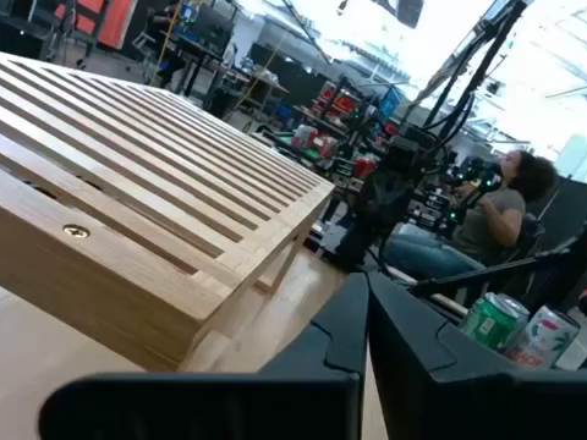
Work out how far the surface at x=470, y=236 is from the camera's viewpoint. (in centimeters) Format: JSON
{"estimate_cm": 188.9}
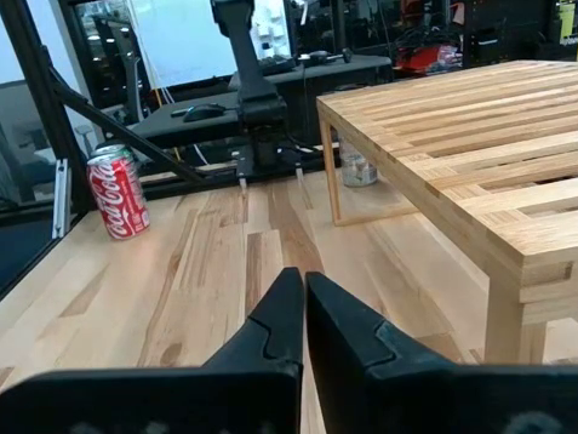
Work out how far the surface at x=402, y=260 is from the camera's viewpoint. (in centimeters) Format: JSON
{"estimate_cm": 43.4}
